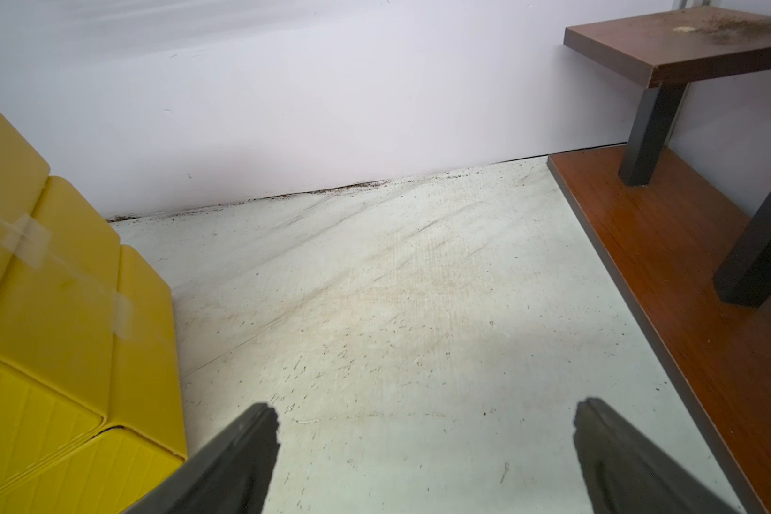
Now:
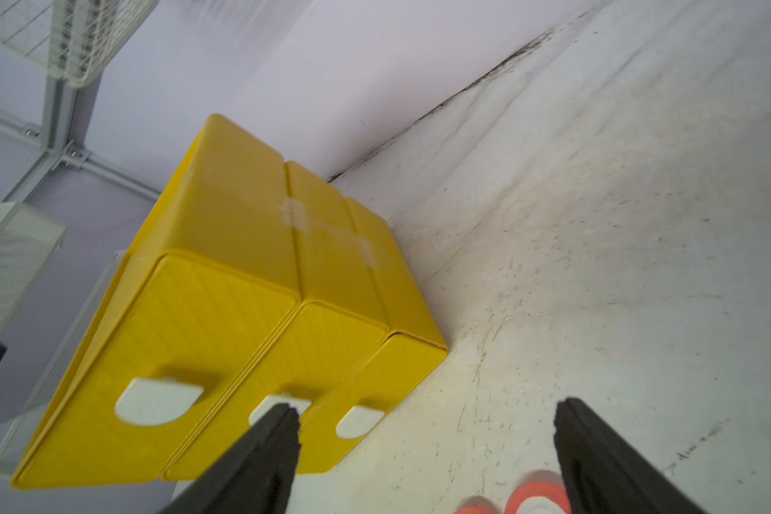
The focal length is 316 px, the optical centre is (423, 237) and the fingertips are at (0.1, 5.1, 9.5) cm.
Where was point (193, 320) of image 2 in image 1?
out of view
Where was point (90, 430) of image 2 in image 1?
out of view
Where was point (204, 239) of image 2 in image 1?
out of view
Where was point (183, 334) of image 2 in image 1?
out of view
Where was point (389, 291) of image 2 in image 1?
[133, 370]
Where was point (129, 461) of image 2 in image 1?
out of view
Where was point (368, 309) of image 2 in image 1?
[85, 387]
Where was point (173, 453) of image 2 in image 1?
out of view
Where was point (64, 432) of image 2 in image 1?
out of view
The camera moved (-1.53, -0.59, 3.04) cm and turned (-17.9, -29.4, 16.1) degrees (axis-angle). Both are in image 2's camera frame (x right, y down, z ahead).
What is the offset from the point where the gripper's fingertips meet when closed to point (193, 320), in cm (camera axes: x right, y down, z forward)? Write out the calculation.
Same point in image 1: out of view, so can't triangulate
Estimated depth ≈ 17.0 cm
Right of the camera ≈ -12.4 cm
Down from the camera ≈ 4.2 cm
Offset = (right, down, depth) − fingertips = (-12.4, 4.2, 17.0) − (0.1, 5.1, 9.5) = (-12.5, -0.9, 7.5) cm
Would the fingertips close on that exact spot? no
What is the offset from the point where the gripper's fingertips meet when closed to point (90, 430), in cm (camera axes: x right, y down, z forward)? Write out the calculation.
Same point in image 1: out of view, so can't triangulate
Estimated depth ≈ 18.2 cm
Right of the camera ≈ -19.2 cm
Down from the camera ≈ 10.4 cm
Offset = (right, down, depth) − fingertips = (-19.2, 10.4, 18.2) − (0.1, 5.1, 9.5) = (-19.3, 5.3, 8.7) cm
Would the fingertips close on that exact spot? no
